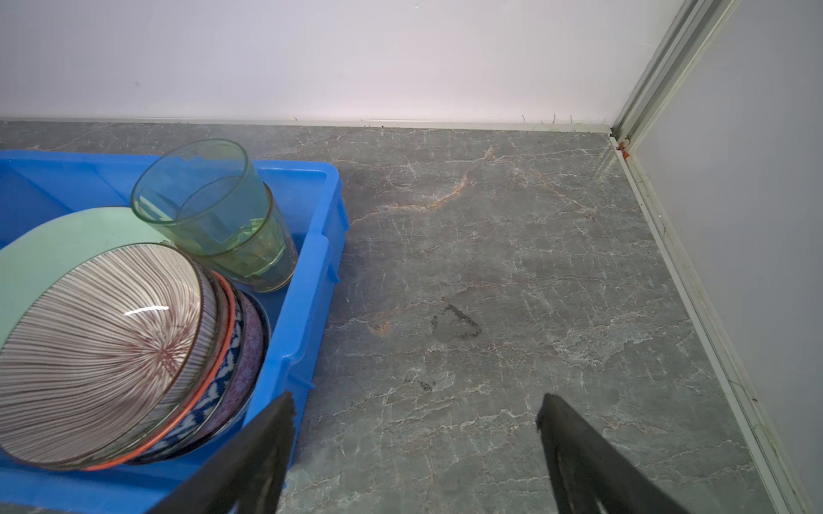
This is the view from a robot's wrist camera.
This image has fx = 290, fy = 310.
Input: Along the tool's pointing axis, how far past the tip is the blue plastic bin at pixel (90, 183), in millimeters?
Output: 244
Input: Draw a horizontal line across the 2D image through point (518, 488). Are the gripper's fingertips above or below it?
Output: above
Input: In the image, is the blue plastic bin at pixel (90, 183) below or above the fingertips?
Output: above
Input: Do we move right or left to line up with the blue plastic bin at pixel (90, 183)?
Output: left
